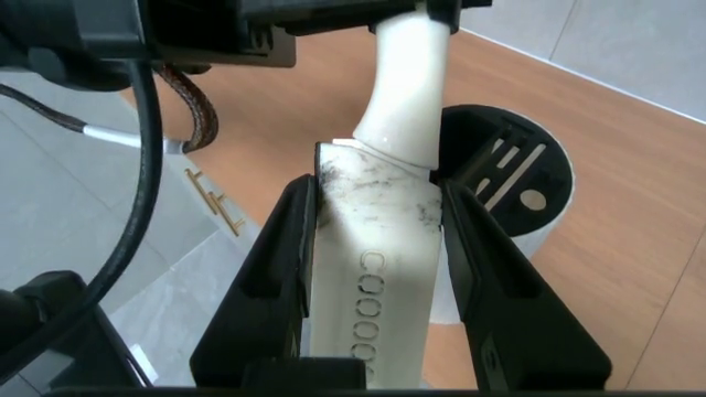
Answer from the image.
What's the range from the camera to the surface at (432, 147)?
In this image, the depth of the surface at (432, 147) is roughly 13.7 cm.
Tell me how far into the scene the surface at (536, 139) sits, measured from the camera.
The z-distance from the camera to the surface at (536, 139) is 31.0 cm.
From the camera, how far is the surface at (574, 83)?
The surface at (574, 83) sits 63.7 cm from the camera.
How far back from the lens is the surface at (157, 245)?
The surface at (157, 245) sits 121.7 cm from the camera.
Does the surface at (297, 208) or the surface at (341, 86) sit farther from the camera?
Between the surface at (297, 208) and the surface at (341, 86), the greater distance from the camera belongs to the surface at (341, 86).
